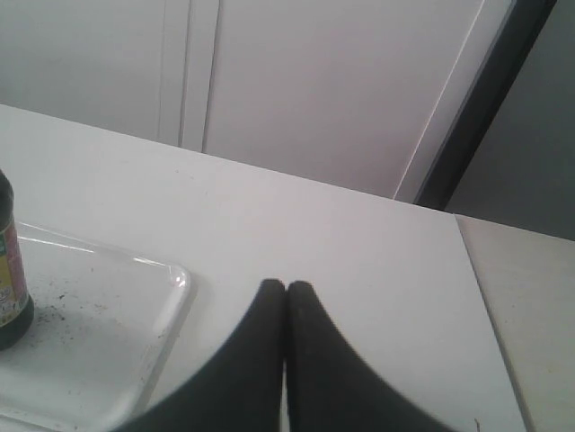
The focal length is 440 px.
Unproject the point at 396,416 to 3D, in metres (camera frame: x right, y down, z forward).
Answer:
(0.015, 0.031, 0.063)

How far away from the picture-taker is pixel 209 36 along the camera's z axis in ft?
3.313

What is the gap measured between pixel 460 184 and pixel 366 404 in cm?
111.3

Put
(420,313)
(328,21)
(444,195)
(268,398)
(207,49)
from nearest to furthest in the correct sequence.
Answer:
(268,398) → (420,313) → (328,21) → (207,49) → (444,195)

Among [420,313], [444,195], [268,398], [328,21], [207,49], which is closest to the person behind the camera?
[268,398]

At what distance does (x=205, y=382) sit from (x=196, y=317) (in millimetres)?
412

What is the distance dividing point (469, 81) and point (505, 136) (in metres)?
0.156

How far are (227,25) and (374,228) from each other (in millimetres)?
610

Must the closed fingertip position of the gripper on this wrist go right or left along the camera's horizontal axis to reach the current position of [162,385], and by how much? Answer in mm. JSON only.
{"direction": "left", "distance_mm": 110}

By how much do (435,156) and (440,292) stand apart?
579 mm

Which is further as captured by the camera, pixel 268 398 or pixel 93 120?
pixel 93 120

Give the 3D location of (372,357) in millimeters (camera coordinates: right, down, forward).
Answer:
(90, 168, 467)

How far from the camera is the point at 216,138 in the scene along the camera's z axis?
1159mm

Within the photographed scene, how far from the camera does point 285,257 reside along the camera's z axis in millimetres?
561

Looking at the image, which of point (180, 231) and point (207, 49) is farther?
point (207, 49)

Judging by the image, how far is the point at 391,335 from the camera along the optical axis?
49.7cm

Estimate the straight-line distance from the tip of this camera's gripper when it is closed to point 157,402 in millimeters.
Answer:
323

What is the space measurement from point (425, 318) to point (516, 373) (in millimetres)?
109

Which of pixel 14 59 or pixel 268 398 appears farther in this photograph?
pixel 14 59

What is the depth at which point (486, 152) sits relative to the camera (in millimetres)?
1044

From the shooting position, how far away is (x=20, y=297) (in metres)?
0.376

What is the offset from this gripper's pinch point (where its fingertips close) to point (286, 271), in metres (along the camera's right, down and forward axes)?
(0.000, 0.059, 0.423)

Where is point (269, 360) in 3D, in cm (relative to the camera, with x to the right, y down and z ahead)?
(-0.3, 2.9, 7.9)

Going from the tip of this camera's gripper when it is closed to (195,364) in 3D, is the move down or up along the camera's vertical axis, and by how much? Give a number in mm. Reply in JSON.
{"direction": "down", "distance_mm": 126}

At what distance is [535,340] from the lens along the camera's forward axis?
0.541 meters

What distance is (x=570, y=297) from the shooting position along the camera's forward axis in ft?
2.041

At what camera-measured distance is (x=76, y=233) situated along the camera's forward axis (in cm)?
52.3
